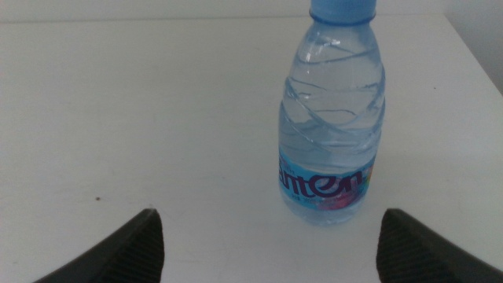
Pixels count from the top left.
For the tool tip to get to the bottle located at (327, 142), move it 4 cm right, 0 cm up and 9 cm forward.
